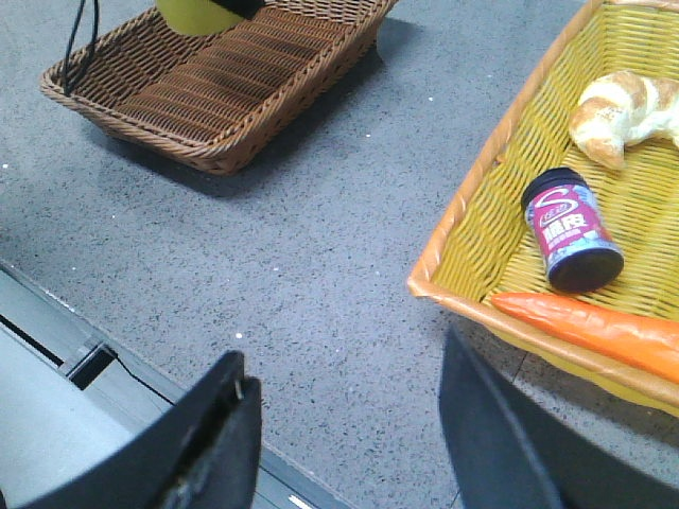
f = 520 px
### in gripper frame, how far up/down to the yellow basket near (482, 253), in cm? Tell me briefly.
Shift 6.4 centimetres down.

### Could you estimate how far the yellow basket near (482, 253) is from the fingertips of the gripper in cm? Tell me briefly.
26.5 centimetres away.

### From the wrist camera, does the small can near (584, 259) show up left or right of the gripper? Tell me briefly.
Right!

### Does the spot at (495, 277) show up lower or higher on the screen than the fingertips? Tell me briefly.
In the image, the spot at (495, 277) appears higher than the fingertips.

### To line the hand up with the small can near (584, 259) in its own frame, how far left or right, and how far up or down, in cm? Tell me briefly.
Go 15.2 centimetres right and 5.6 centimetres down.

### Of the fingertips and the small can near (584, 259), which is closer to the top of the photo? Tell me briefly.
The small can near (584, 259) is closer to the top edge than the fingertips.

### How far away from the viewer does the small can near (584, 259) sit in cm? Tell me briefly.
Roughly 33.3 centimetres from the viewpoint.

